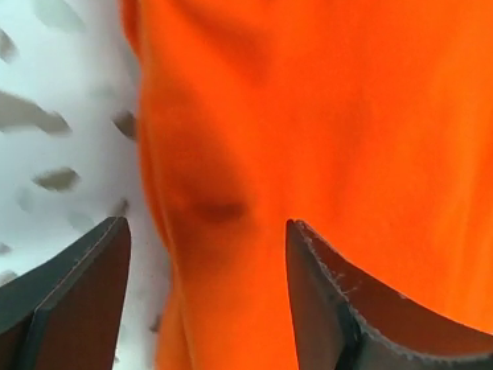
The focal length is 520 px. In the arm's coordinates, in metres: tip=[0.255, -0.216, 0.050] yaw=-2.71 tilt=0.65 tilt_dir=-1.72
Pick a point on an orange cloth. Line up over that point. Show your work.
Orange cloth: pixel (372, 82)
Where the gripper would land: (186, 206)
Offset right in the picture ≈ 0.064 m
Offset up in the picture ≈ 0.036 m
Picture right, in the arm's axes = (cos(yaw), sin(yaw)) = (cos(-2.71), sin(-2.71)) = (-0.908, -0.418)
Picture up, in the arm's axes = (-sin(yaw), cos(yaw)) = (0.418, -0.908)
Move = offset right × picture right + offset up × picture up = 0.064 × (-0.908, -0.418) + 0.036 × (0.418, -0.908) = (-0.043, -0.059) m
New position = tip + move = (0.255, -0.216) + (-0.043, -0.059) = (0.212, -0.275) m
Distance to move = √((-0.043)² + (-0.059)²) = 0.073 m
Lined up before the move (within 0.02 m)? 0.073 ≥ 0.02, so no
